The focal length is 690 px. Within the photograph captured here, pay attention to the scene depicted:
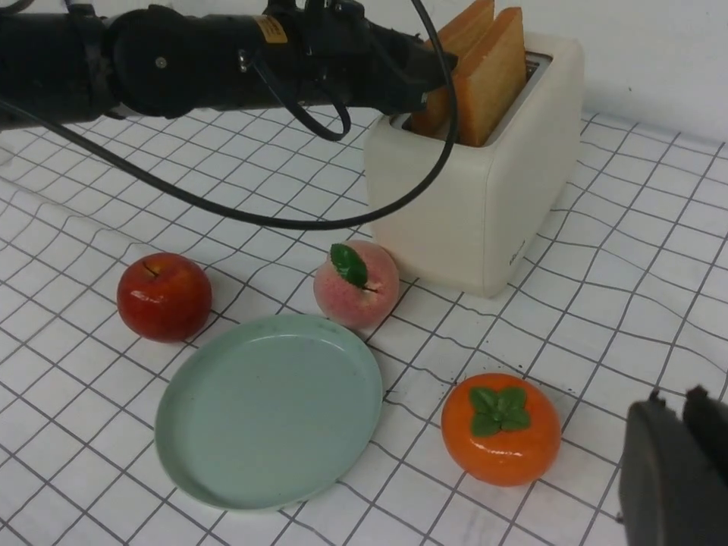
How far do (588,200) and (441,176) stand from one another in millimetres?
247

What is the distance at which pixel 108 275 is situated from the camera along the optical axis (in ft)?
2.459

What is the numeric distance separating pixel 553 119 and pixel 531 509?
0.327m

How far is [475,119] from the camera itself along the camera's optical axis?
1.764 feet

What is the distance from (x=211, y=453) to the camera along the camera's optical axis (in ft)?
1.866

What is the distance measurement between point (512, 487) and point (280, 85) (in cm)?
33.1

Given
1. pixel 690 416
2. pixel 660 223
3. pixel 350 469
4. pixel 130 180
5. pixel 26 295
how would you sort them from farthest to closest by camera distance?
pixel 130 180 > pixel 26 295 > pixel 660 223 > pixel 350 469 > pixel 690 416

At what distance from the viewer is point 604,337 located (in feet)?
1.932

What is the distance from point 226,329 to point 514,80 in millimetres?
349

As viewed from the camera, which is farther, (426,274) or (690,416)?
(426,274)

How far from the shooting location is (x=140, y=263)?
0.634 metres

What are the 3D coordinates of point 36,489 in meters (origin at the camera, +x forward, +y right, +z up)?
(0.580, -0.268, -0.178)

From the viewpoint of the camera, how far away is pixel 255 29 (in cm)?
42.6

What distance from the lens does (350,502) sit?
0.524 m

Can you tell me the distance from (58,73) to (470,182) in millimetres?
287

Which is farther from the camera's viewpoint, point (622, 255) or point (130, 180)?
point (130, 180)

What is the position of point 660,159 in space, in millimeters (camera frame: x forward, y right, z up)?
(738, 323, 124)

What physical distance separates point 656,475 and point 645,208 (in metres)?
0.661

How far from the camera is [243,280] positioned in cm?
70.9

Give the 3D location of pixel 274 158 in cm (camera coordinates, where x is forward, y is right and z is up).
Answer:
(84.9, -10.8, 14.0)

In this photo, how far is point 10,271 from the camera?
2.560 ft

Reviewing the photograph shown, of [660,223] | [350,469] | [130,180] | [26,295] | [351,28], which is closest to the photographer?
[351,28]

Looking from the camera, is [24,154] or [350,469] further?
[24,154]
